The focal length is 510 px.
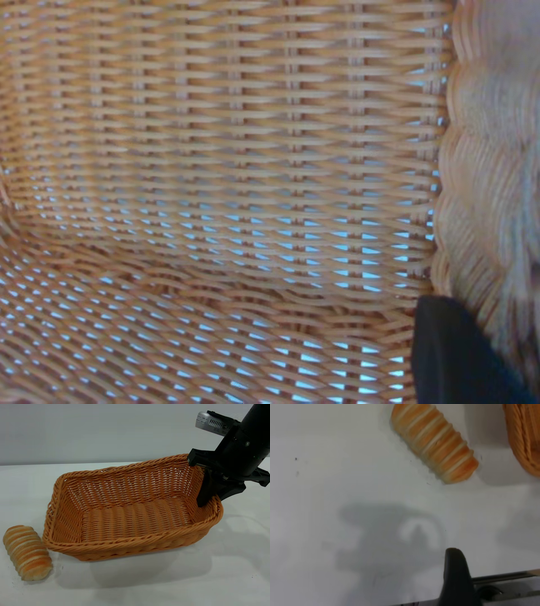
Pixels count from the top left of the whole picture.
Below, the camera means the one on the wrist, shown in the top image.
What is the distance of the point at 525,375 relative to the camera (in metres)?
0.111

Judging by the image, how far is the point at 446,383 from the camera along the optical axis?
8.8 cm

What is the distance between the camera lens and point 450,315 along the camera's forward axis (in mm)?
113

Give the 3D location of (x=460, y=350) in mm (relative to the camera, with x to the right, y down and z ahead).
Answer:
(37, 27, 98)

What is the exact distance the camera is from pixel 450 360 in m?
0.095

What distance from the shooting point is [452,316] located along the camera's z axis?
11.2 cm

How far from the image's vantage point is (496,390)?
86mm

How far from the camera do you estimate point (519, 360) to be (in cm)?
11.2

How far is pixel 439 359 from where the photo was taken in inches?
3.83

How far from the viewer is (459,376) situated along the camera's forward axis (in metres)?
0.090
